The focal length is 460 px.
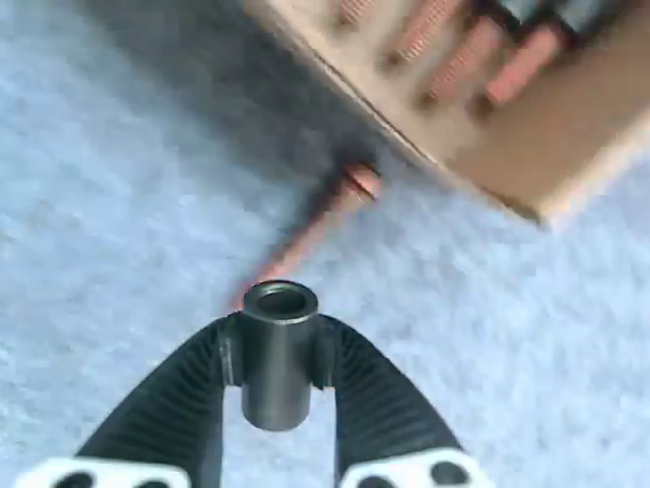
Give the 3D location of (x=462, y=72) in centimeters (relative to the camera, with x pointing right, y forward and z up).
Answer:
(4.3, 15.1, 5.6)

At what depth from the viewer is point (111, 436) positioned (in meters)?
0.082

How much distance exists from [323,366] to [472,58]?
0.109 m

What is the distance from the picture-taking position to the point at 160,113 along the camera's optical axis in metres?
0.159

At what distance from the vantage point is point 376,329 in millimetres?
179

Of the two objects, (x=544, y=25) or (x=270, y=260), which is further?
(x=270, y=260)

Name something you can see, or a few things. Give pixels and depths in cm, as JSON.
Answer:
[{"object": "copper bolt", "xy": [323, 218], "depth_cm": 16.0}, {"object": "cardboard box", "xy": [528, 164], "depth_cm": 12.3}, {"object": "dark sleeve", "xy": [276, 371], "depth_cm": 11.2}]

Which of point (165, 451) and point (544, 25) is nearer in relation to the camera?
point (165, 451)

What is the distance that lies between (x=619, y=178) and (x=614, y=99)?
6.4 centimetres

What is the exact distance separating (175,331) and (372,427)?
4.51 inches

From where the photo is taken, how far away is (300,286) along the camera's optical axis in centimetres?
12.0

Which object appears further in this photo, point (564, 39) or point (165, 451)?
point (564, 39)

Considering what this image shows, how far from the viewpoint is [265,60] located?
0.157 metres

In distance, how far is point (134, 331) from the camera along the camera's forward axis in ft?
0.583

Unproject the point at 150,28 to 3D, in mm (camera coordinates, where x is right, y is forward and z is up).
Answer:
(-60, 152, 71)

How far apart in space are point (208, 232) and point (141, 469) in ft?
0.339

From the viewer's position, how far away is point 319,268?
170mm

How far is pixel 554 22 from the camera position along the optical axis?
138mm
